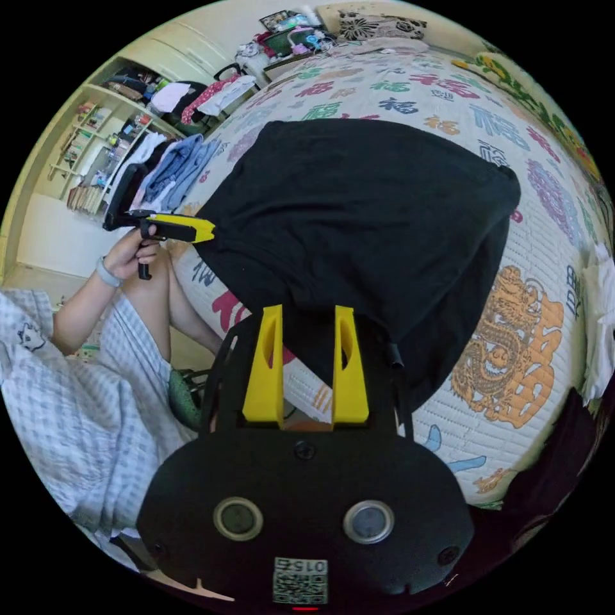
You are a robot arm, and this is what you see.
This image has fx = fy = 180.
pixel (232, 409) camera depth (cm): 6.0
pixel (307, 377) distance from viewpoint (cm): 20.5
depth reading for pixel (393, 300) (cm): 16.4
